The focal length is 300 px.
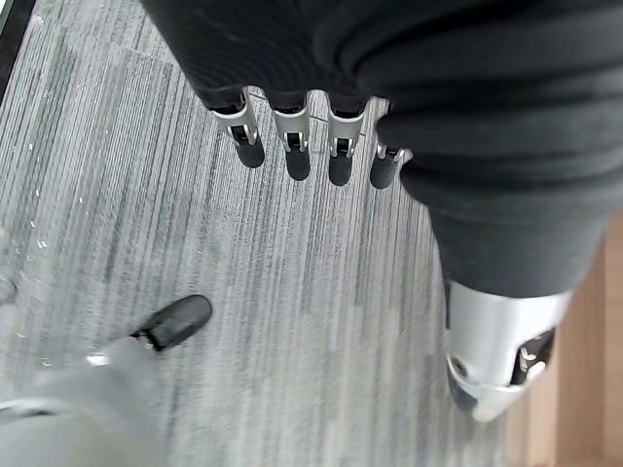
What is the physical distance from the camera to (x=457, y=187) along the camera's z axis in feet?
0.198

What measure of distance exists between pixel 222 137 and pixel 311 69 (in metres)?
0.593

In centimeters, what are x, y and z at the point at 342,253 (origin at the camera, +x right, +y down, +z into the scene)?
(5.3, 0.6, 67.5)

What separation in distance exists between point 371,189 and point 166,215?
17.30 inches

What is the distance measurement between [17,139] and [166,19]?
646mm

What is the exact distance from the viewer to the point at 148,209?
547 millimetres

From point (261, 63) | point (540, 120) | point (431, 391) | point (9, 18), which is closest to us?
point (540, 120)

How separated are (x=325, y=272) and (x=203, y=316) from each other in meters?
0.255

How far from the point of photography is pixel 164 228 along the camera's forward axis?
0.552 m

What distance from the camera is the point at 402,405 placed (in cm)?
69.2

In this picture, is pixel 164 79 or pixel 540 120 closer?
pixel 540 120

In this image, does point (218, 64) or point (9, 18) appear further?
point (9, 18)

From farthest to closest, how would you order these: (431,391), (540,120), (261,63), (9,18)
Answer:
1. (431,391)
2. (9,18)
3. (261,63)
4. (540,120)

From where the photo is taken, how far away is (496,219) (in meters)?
0.058

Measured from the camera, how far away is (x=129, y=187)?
0.542 m

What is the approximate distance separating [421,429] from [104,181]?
2.703 ft

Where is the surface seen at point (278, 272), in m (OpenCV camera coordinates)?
(-0.080, 0.045, 0.617)

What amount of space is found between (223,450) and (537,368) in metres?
0.616

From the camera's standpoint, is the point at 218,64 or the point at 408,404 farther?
the point at 408,404

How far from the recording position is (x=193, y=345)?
1.799 ft

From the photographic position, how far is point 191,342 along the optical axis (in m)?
0.548

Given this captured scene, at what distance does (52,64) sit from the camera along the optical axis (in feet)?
1.712

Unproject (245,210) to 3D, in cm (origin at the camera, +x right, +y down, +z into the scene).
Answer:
(-14.4, -8.0, 60.6)
